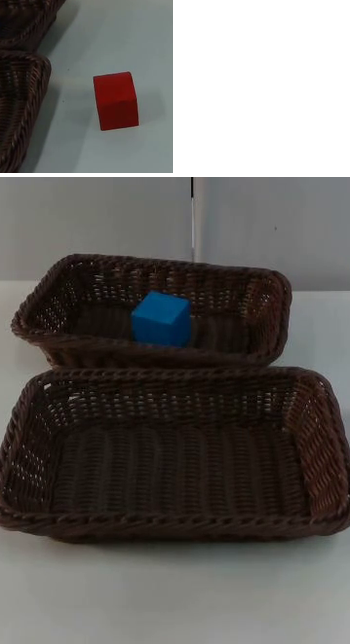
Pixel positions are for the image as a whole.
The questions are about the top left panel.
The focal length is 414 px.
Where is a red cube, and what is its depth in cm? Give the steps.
Position in the image: (115, 100)
Edge pixels: (112, 73), (120, 128)
Span in the image = √((120 - 112)² + (128 - 73)²) = 56 px
True span ≈ 6.7 cm
Distance from the camera = focal length · true span / span in the image = 414 · 6.7 / 56 = 49.5 cm
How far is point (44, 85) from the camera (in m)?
0.489
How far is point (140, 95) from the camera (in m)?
0.555
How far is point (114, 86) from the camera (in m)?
0.492
